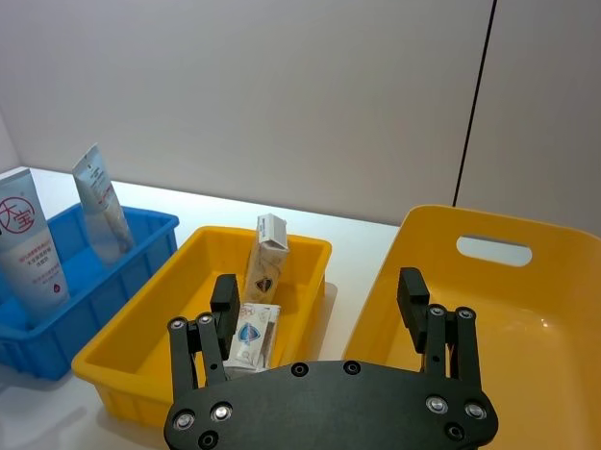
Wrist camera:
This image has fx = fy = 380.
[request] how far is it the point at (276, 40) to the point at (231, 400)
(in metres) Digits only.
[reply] 0.536
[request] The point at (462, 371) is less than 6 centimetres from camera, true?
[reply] Nope
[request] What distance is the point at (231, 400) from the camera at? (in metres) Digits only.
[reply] 0.112
